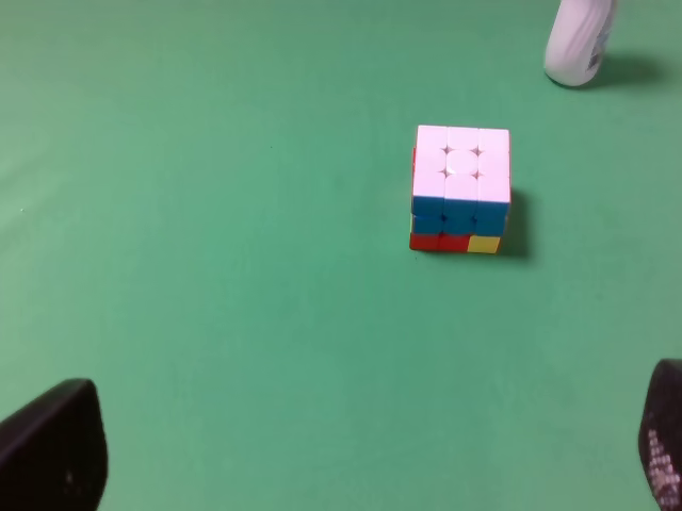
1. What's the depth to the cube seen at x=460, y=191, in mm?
About 371 millimeters from the camera.
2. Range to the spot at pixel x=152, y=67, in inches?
Its depth is about 20.2 inches.
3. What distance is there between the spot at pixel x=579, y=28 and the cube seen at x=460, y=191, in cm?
It's about 16.3 centimeters.
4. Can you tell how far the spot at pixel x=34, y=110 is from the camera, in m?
It's 0.493 meters away.
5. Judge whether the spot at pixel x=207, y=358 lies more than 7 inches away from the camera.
Yes.
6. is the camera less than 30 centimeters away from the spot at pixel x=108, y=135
No.
